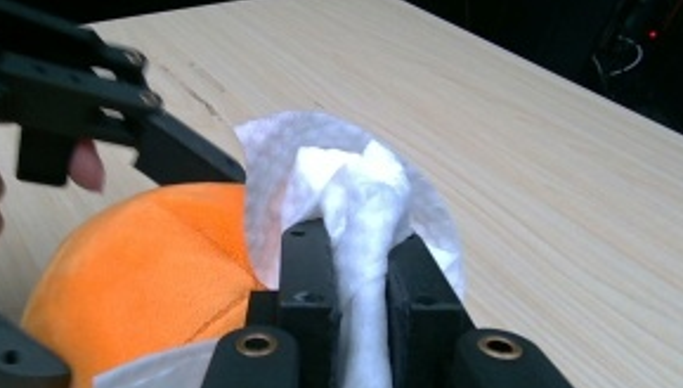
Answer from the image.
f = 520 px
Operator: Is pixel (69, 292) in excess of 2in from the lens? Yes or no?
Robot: yes
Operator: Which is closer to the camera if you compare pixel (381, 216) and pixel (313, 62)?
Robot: pixel (381, 216)
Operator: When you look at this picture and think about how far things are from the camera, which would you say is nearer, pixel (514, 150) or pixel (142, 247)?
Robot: pixel (142, 247)
